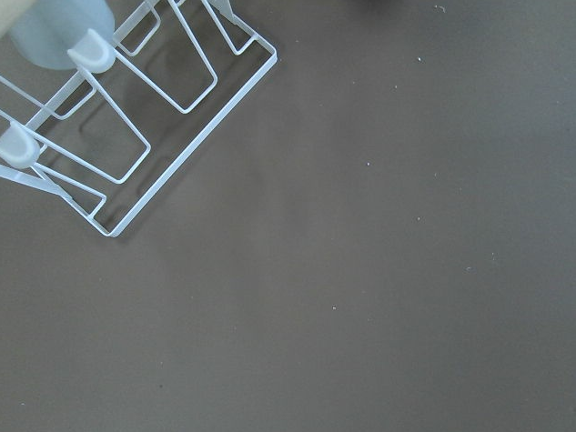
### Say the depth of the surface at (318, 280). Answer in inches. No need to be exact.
Close to 15 inches.

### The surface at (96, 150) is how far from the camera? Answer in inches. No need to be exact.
Approximately 16 inches.

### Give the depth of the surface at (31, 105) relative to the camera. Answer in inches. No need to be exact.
16 inches, roughly.

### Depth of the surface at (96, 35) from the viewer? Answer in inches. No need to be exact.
Estimated at 9 inches.

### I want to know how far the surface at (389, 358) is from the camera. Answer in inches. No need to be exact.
Roughly 14 inches.

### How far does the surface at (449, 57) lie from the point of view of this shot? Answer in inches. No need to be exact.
I'd say 16 inches.

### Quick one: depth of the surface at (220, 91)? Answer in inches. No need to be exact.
Roughly 16 inches from the viewpoint.

